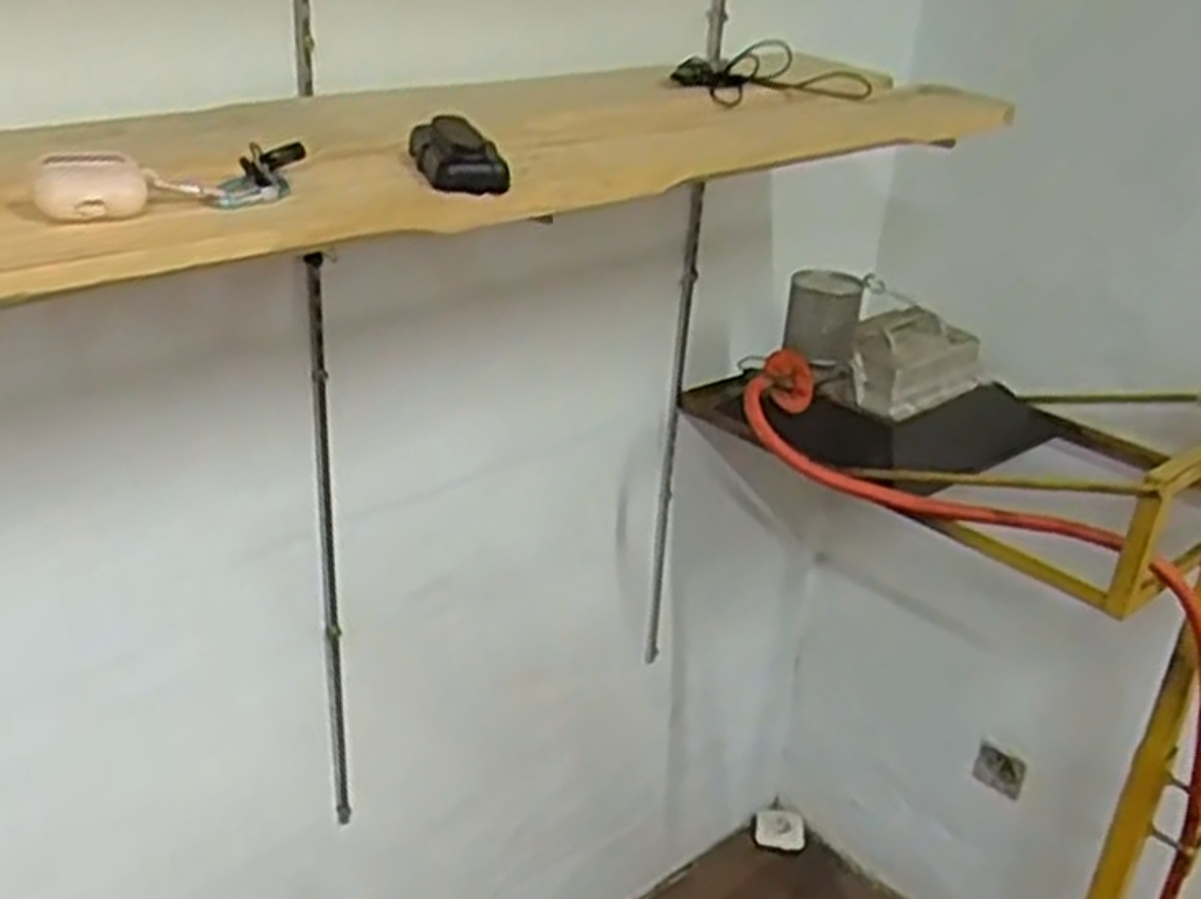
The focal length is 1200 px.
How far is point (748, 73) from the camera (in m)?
1.11
